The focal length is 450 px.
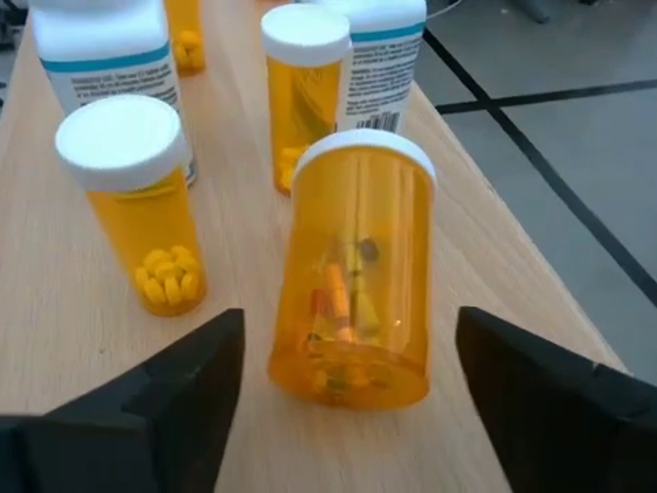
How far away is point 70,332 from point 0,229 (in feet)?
0.174

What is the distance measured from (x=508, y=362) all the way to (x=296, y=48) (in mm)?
96

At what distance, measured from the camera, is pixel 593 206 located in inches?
62.98

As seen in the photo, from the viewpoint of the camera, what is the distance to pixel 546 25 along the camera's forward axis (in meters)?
2.511

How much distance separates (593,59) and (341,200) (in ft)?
9.005

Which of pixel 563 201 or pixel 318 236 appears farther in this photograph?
pixel 563 201

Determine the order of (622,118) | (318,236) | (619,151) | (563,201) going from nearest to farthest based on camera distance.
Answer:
(318,236), (563,201), (619,151), (622,118)

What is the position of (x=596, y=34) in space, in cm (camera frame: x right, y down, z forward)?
(146.0, -115.7, 247.2)

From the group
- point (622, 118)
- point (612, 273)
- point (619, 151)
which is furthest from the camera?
point (622, 118)

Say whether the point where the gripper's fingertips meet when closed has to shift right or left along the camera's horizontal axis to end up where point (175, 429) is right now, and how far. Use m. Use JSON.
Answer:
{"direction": "left", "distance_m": 0.028}

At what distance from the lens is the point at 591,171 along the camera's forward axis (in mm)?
1722

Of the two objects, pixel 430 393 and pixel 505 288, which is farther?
pixel 505 288

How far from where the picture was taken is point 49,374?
0.390 ft

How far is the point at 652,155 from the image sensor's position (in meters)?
1.814

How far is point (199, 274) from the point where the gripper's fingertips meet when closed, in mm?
50

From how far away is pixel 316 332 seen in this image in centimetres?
9.1

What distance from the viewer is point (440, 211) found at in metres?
0.169

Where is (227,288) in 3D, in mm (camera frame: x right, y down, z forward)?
(-32, 13, 141)

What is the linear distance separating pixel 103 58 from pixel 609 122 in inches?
89.52

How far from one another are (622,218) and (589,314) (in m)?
0.478

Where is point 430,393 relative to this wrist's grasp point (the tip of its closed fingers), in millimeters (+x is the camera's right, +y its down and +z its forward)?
(24, 23, 17)

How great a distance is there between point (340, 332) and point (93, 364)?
0.078 meters

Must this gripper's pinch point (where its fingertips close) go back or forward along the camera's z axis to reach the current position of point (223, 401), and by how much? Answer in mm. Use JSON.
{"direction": "back", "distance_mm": 24}

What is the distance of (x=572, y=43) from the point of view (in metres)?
2.400

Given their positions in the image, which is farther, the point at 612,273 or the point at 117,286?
the point at 612,273

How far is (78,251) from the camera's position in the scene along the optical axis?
144 mm

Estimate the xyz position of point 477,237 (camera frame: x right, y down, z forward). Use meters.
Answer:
(0.053, -0.003, 0.162)
